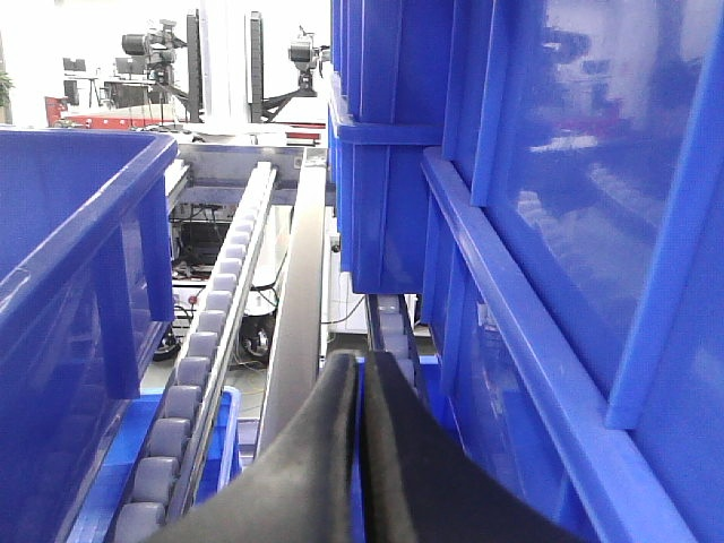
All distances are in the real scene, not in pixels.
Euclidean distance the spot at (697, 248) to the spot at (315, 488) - 119 mm
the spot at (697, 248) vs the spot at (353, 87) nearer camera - the spot at (697, 248)
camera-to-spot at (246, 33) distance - 2124 mm
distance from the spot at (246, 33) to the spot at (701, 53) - 2191 mm
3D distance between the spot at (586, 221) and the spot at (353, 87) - 334 mm
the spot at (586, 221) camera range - 214 mm
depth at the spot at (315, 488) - 70 mm
